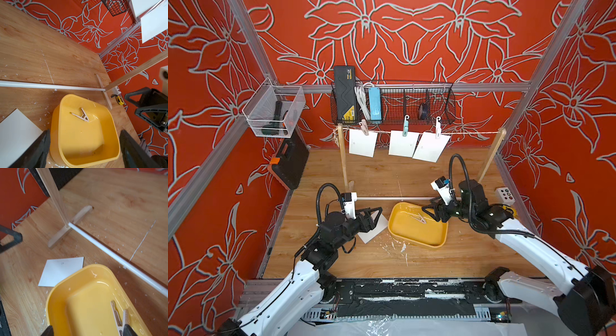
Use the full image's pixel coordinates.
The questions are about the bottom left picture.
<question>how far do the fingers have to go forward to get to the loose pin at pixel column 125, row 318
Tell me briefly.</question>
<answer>106 mm.</answer>
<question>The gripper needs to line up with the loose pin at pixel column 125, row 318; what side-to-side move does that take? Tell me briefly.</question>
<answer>Should be 75 mm right.</answer>
